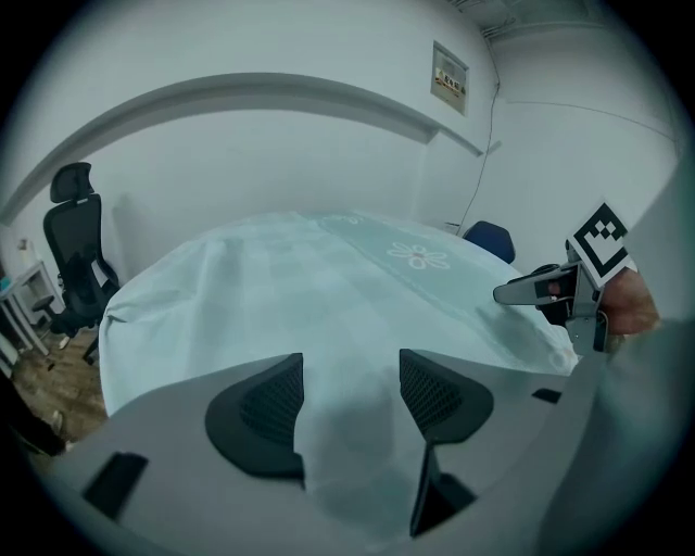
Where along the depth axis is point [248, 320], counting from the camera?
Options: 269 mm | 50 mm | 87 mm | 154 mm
154 mm
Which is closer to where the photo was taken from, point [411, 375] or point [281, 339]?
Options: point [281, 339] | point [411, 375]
point [411, 375]
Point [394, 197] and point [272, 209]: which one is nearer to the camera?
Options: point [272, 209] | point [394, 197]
point [272, 209]
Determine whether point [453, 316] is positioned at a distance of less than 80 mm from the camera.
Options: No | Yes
No
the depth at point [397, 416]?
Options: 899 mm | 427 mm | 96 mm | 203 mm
96 mm
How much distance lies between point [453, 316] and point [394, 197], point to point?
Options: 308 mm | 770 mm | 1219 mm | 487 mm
1219 mm
